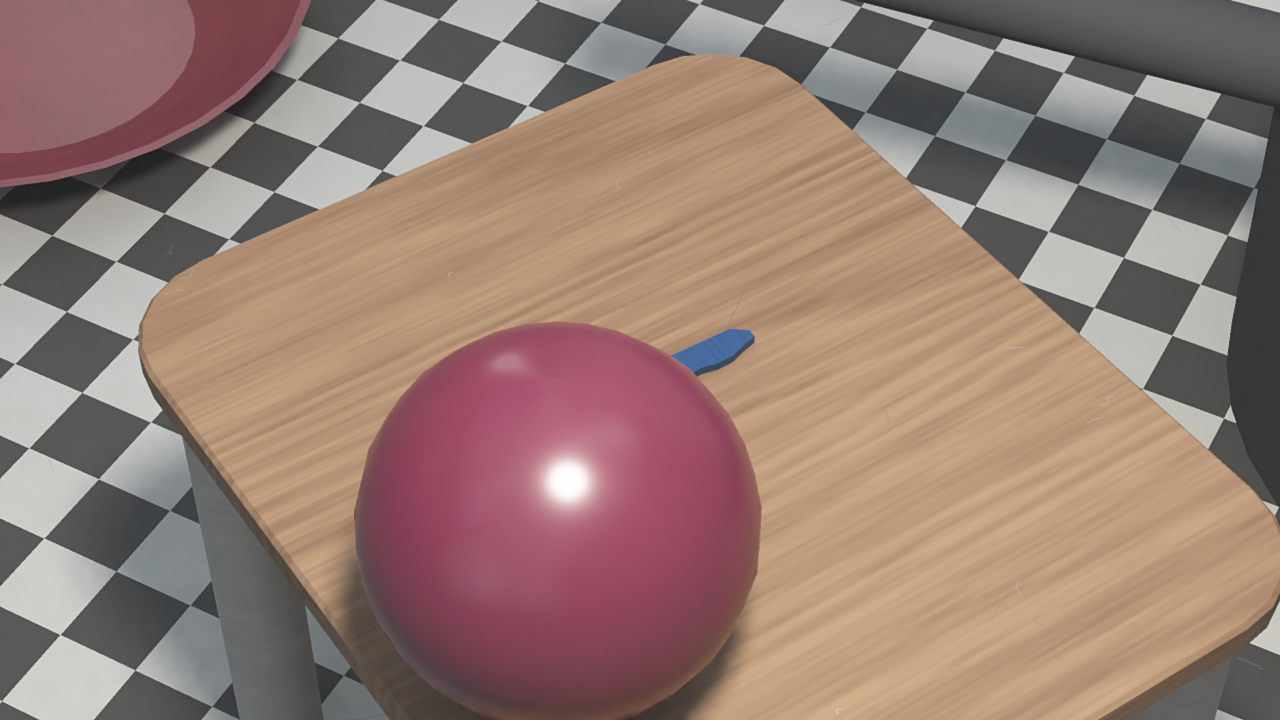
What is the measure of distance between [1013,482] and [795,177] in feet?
0.301

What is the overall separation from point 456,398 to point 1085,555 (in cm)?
12.7

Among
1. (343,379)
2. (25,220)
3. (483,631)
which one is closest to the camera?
(483,631)

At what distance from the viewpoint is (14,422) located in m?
0.658

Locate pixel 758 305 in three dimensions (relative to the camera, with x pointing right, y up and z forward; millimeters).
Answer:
(23, 11, 491)

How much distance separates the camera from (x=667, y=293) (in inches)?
19.44

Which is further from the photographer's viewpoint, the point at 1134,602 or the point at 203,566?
the point at 203,566

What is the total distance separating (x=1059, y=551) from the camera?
1.468 ft

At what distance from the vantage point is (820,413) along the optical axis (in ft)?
1.546

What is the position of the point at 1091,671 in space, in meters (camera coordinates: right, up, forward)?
(0.078, -0.054, 0.429)

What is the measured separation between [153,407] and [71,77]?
13.9cm

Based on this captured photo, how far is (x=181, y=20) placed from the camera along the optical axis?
76.9cm

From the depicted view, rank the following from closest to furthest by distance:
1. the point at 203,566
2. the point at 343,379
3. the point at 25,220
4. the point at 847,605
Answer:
the point at 847,605 < the point at 343,379 < the point at 203,566 < the point at 25,220

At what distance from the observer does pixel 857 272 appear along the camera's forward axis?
49.8 cm

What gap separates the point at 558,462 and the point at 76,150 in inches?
15.11

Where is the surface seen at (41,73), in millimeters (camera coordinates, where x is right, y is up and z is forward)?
(-181, 87, 752)

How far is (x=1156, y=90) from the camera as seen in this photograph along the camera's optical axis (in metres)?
0.750

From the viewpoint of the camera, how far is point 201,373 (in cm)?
47.9

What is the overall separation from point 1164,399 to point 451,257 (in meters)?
0.241

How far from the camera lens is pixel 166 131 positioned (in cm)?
70.7

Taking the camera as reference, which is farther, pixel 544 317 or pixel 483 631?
pixel 544 317

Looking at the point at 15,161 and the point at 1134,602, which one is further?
the point at 15,161

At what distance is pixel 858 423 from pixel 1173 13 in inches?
6.74
